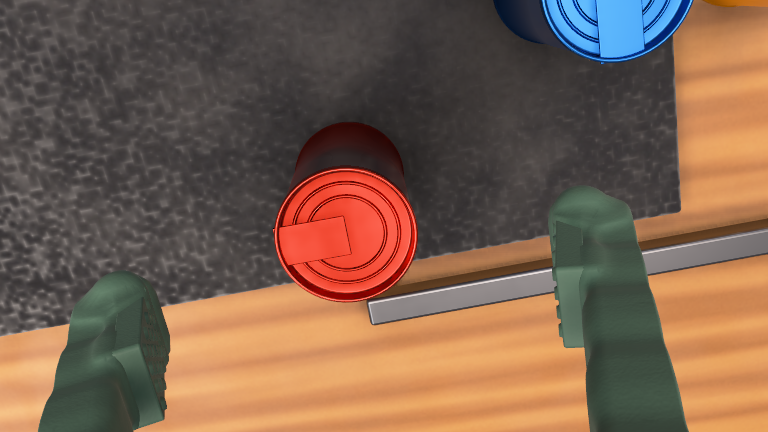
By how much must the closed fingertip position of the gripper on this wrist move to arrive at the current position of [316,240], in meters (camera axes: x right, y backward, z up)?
(-0.015, -0.055, 0.006)

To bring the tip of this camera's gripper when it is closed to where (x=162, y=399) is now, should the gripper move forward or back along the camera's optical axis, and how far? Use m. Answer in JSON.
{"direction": "back", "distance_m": 0.032}

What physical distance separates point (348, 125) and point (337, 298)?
87 mm

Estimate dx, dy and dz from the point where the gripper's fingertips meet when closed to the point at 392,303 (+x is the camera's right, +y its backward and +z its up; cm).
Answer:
(1.1, -14.5, -2.6)

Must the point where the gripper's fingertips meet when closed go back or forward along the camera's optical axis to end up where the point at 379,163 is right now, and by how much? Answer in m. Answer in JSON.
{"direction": "forward", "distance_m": 0.067}

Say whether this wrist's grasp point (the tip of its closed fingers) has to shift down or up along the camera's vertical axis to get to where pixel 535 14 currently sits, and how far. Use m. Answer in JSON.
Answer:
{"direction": "up", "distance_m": 0.079}

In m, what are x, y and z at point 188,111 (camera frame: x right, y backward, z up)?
(-0.083, -0.291, 0.044)

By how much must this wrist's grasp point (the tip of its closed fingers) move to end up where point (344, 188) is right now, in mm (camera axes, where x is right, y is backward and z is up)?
(-6, -52, 23)

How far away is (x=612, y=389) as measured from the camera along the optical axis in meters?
0.095

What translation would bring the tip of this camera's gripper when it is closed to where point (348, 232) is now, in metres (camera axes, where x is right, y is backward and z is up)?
(-0.005, -0.057, 0.009)

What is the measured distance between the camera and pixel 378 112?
0.293m

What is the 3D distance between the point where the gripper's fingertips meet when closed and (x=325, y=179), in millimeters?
58

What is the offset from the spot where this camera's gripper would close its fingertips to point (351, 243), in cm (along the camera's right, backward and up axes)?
(-0.4, -5.8, 0.5)

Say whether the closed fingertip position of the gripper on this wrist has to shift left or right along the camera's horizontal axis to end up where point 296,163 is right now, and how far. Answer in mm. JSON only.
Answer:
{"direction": "left", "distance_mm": 31}

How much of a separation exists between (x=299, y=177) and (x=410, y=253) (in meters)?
0.046

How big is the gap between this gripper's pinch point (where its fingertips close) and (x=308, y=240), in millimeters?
58

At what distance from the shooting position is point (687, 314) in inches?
13.31

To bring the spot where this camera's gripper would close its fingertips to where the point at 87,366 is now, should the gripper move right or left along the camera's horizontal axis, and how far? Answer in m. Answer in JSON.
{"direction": "left", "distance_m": 0.050}

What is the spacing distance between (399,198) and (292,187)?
3.7 cm

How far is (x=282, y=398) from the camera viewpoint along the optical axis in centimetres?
34.5
